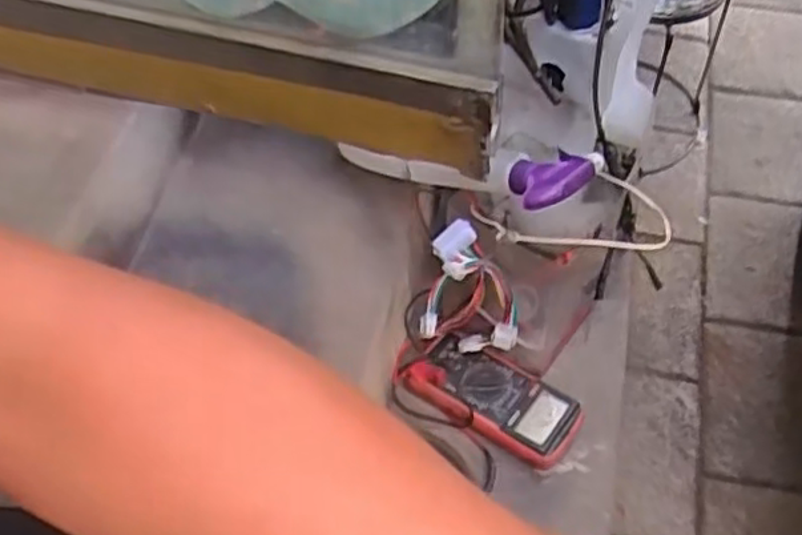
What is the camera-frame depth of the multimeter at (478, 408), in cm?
88.7
